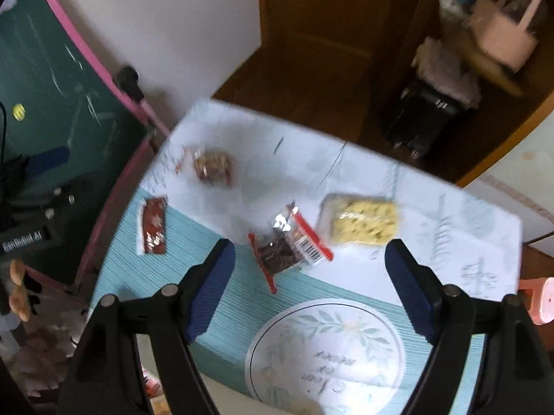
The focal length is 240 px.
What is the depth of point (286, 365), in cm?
22.2
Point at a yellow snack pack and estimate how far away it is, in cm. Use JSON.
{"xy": [362, 225], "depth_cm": 27.6}
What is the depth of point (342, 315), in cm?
25.6
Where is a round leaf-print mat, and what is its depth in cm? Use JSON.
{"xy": [327, 353], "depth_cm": 23.2}
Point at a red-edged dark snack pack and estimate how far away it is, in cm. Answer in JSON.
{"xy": [290, 247], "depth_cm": 27.6}
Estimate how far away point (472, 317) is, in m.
0.054
